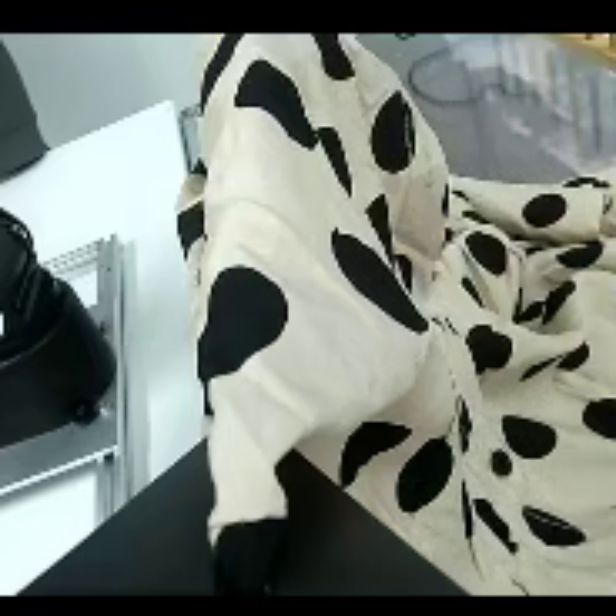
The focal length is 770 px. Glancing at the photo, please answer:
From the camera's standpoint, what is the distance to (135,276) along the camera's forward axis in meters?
0.731

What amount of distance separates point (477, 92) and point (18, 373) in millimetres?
516

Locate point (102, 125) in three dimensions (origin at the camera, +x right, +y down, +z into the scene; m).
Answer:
(-0.289, -0.257, 1.077)

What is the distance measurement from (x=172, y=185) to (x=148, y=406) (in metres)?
0.358

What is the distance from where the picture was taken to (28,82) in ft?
3.336

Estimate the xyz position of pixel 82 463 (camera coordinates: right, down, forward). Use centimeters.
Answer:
(-15.8, 10.9, 52.1)

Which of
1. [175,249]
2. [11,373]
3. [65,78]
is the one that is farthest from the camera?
[65,78]

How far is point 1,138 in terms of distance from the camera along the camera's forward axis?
0.987 m

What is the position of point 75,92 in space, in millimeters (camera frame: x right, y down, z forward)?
(-315, -293, 1038)

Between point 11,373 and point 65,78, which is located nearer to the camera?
point 11,373

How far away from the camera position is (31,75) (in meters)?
1.011

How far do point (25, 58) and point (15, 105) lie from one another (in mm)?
66

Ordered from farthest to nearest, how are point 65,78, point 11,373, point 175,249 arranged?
point 65,78 > point 175,249 > point 11,373

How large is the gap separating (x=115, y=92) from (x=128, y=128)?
0.057 metres

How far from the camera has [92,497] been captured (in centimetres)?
51.2

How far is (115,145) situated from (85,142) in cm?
7.4

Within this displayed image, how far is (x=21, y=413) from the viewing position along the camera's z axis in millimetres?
537

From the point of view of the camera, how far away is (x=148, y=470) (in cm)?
51.9

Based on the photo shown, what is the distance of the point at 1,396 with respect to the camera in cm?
52.4

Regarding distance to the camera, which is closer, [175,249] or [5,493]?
[5,493]

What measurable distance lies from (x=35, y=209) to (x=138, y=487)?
54.9 centimetres

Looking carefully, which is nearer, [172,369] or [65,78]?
[172,369]

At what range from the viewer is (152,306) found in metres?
0.681
